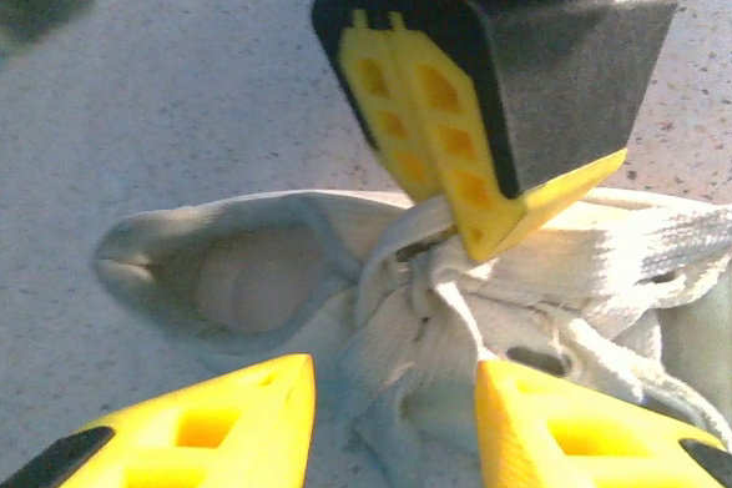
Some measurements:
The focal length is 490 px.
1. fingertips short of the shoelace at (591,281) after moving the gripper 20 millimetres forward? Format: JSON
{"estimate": true}
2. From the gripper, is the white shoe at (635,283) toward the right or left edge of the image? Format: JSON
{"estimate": "right"}
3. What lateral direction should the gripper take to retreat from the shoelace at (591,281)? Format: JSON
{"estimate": "left"}
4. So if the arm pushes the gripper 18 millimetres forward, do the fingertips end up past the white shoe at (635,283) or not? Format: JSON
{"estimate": false}
